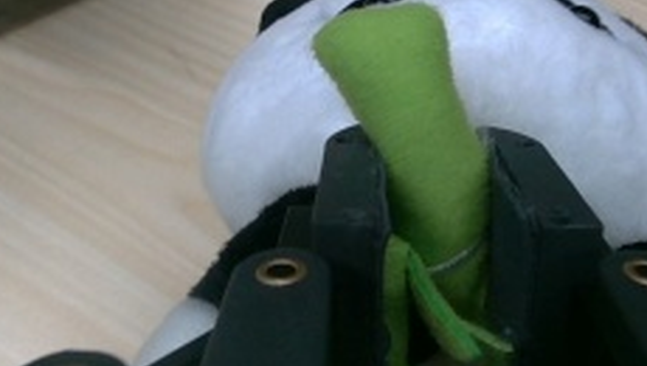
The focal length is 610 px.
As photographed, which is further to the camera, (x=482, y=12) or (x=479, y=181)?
(x=482, y=12)

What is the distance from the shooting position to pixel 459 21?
0.376ft

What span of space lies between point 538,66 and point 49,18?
0.254 meters

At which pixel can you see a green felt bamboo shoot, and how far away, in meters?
[414, 122], 0.091 meters

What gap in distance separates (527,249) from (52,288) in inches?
8.34

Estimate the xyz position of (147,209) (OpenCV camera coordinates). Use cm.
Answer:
(-6.9, 1.0, 25.0)

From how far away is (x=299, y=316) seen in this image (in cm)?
6.5

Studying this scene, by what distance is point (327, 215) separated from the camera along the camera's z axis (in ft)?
0.254

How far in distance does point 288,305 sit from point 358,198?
0.019 metres

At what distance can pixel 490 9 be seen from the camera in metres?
0.115

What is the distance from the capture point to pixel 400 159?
0.093 meters

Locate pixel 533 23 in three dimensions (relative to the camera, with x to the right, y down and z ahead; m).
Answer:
(0.041, -0.031, 0.113)

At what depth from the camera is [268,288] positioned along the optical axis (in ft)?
0.229

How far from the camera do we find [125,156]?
260 millimetres

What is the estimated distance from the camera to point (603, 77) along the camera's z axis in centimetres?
11.3

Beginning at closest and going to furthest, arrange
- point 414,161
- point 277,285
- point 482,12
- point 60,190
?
1. point 277,285
2. point 414,161
3. point 482,12
4. point 60,190

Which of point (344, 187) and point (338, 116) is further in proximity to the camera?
point (338, 116)

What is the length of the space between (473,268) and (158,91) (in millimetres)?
205
